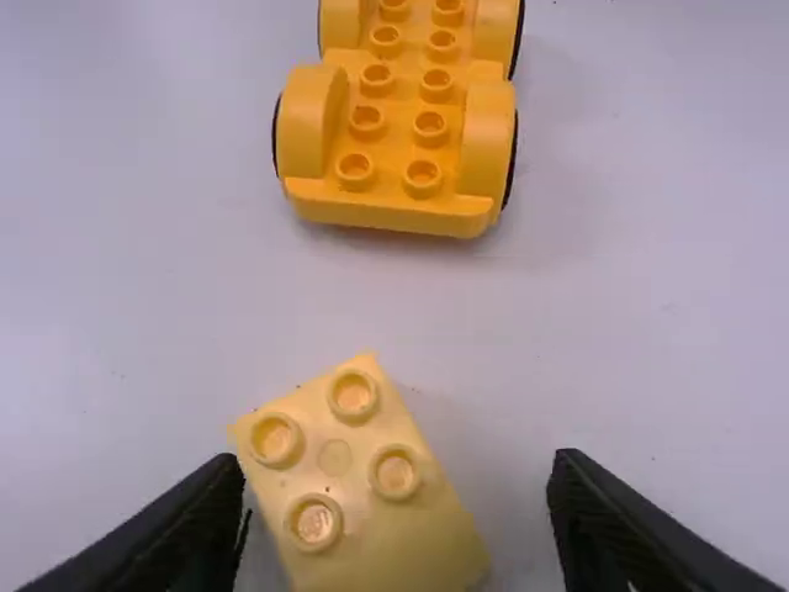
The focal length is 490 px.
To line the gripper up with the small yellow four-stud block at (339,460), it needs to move 1.1 cm to the left.
